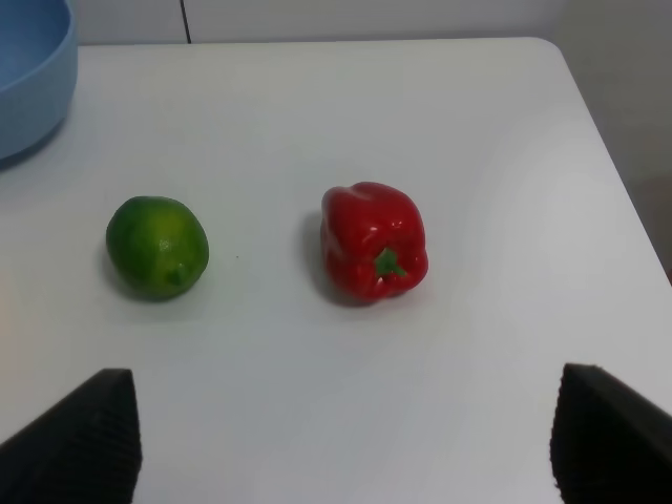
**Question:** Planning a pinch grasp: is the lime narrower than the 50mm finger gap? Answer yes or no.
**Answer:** no

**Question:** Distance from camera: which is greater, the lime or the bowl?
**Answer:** the bowl

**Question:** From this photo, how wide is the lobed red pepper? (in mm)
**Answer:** 72mm

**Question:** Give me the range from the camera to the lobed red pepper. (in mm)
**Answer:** 421mm

